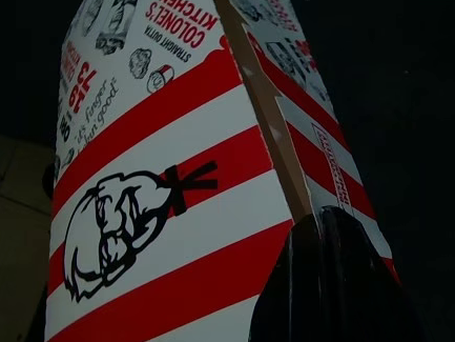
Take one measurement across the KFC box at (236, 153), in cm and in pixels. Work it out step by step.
True size ~ 12.4 cm
Edges: (57, 143), (353, 161)
Size in the image = sqrt((353 - 57)**2 + (161 - 143)**2) = 297 px
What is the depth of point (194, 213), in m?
0.124
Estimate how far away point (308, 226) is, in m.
0.100
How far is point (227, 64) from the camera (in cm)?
13.9
